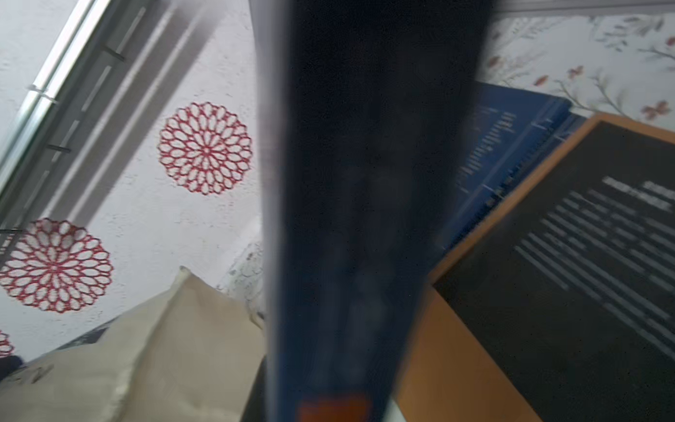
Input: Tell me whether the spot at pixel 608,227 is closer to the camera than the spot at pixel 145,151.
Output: Yes
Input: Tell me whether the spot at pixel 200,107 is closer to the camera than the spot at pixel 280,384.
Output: No
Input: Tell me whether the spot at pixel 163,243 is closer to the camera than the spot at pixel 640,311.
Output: No
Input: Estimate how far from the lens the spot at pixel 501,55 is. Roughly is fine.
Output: 38 centimetres
